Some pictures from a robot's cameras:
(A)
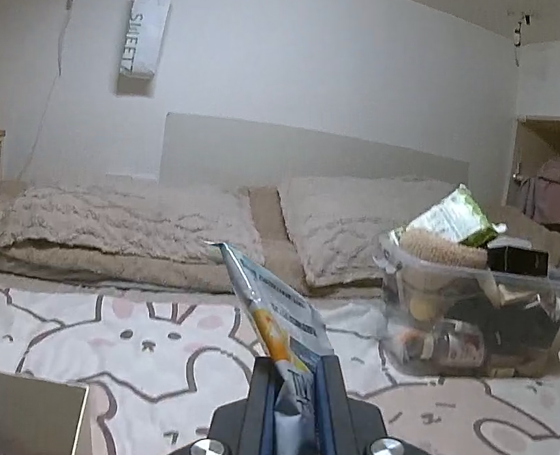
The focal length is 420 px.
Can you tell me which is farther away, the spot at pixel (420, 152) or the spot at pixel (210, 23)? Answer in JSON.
{"estimate": "spot at pixel (420, 152)"}
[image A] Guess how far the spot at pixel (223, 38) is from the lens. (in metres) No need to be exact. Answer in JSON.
{"estimate_m": 1.3}
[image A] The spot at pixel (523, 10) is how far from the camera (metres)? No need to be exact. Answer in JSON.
{"estimate_m": 1.2}
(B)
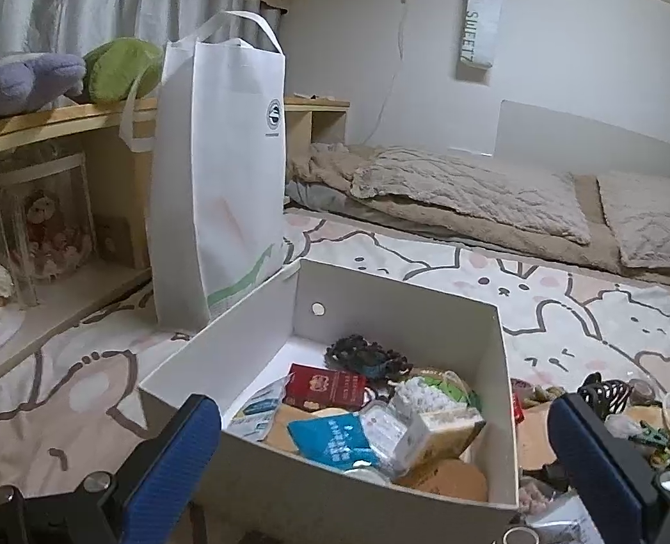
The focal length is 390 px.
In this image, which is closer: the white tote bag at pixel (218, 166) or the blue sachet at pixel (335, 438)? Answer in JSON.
{"estimate": "blue sachet"}
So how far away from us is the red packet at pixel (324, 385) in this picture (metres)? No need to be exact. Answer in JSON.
{"estimate_m": 0.4}
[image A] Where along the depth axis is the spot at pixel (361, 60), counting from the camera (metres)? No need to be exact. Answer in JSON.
{"estimate_m": 1.4}
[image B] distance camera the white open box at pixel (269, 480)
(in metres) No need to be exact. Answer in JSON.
{"estimate_m": 0.2}
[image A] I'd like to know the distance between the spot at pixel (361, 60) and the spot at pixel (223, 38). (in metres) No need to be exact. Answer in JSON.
{"estimate_m": 0.5}
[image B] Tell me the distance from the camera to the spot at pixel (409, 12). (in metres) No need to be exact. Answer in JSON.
{"estimate_m": 1.2}
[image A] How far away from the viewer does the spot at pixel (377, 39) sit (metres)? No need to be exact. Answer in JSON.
{"estimate_m": 1.4}
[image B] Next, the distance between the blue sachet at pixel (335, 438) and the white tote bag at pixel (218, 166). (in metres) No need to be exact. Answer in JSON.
{"estimate_m": 0.3}
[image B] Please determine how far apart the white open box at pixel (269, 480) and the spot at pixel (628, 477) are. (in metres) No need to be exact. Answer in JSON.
{"estimate_m": 0.2}
